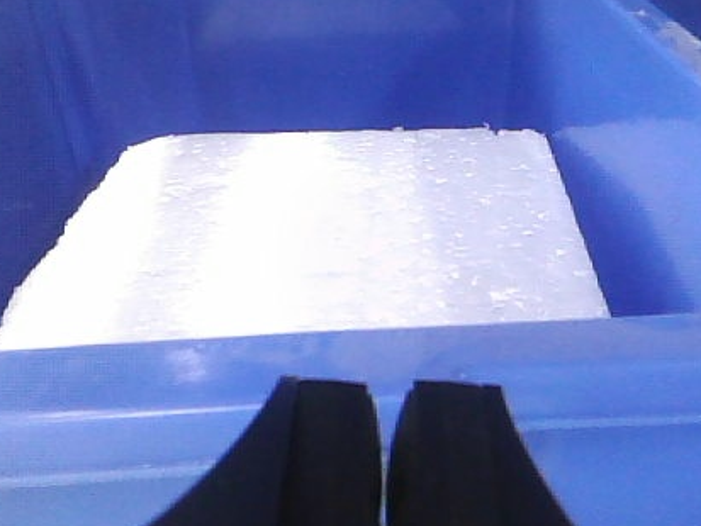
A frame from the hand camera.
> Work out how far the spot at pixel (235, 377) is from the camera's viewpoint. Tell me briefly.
The spot at pixel (235, 377) has a depth from the camera of 6.3 in.
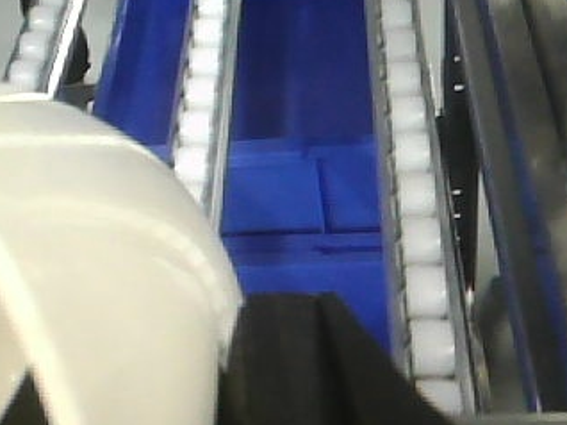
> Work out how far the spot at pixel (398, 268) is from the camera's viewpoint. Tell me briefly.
The spot at pixel (398, 268) has a depth from the camera of 20.5 in.
